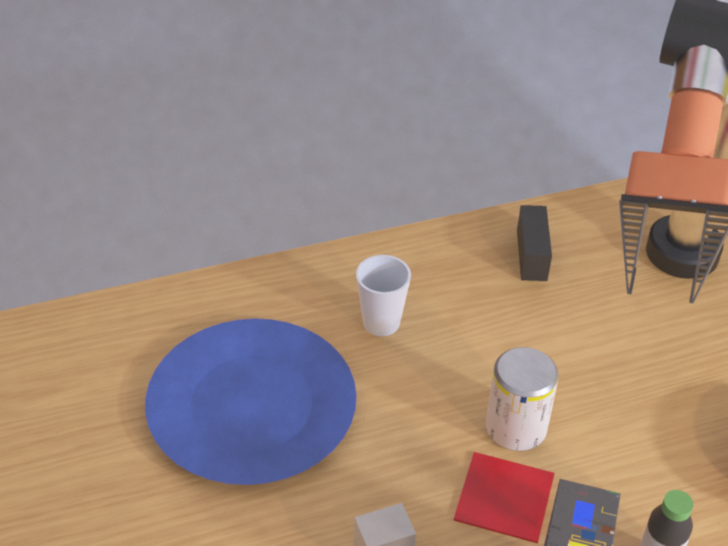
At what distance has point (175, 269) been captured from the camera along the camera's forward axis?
2.626 metres

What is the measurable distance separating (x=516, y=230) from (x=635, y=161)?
0.472 metres

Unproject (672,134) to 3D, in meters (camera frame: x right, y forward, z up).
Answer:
(0.312, 1.214, 0.140)

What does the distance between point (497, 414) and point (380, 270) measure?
10.12 inches

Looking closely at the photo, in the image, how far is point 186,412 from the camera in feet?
4.749

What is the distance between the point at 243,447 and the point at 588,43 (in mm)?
2157

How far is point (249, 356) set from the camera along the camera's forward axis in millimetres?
1513

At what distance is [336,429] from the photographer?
1424 mm

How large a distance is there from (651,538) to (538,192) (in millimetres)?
1636

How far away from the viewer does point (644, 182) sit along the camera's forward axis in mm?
1217

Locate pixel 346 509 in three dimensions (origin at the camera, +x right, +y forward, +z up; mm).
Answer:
(-19, 1362, -268)

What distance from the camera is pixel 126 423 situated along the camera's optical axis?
1441 millimetres

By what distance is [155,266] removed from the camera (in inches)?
103.59

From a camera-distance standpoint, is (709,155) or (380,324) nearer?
(709,155)

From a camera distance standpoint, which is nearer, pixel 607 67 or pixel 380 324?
pixel 380 324

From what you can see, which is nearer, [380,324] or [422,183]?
[380,324]

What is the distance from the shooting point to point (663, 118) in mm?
3034

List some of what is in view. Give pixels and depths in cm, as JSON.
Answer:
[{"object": "plate", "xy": [250, 401], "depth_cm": 146.3}, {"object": "cup", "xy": [382, 305], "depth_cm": 149.4}]
